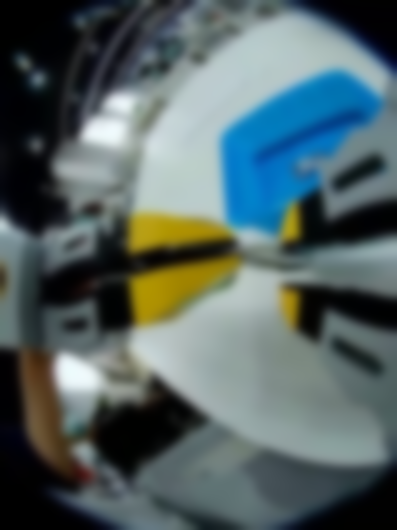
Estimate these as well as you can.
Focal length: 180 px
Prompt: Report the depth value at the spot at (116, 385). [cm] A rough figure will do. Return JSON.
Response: {"estimate_cm": 248}

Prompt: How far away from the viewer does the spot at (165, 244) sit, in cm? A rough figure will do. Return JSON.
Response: {"estimate_cm": 7}

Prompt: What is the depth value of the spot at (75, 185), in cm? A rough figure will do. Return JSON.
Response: {"estimate_cm": 336}

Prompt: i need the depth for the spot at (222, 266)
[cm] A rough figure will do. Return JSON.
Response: {"estimate_cm": 7}

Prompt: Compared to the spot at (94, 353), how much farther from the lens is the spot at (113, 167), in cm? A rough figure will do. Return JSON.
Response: {"estimate_cm": 179}

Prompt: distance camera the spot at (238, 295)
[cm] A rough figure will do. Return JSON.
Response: {"estimate_cm": 20}

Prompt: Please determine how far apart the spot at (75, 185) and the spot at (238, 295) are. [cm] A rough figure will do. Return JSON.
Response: {"estimate_cm": 506}

